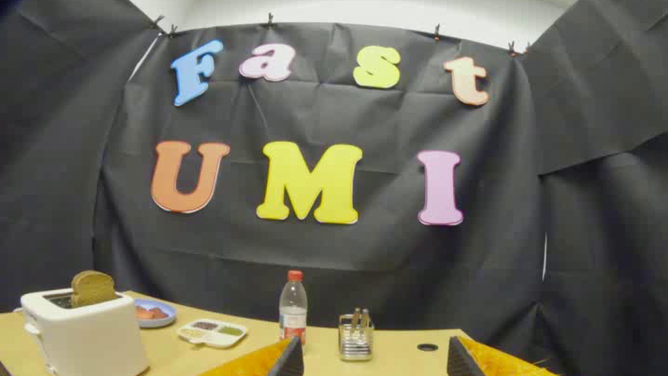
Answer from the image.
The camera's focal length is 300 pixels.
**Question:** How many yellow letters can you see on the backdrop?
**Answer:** There are two yellow letters.

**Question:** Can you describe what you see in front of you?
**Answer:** I see a light-coloured table holding several food and kitchen items, with my gripper's dark and orange fingers at the bottom of the view. Behind the table hangs a black backdrop decorated with big colourful letters.

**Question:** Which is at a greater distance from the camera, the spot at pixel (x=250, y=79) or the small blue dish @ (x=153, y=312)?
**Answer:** spot at pixel (x=250, y=79)

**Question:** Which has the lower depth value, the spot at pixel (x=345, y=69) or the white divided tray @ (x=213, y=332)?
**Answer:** white divided tray @ (x=213, y=332)

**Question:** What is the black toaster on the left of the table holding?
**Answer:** The toaster is actually white, and it has a slice of bread sticking out of it.

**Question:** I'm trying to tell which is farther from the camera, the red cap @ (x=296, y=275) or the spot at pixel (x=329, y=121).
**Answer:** spot at pixel (x=329, y=121)

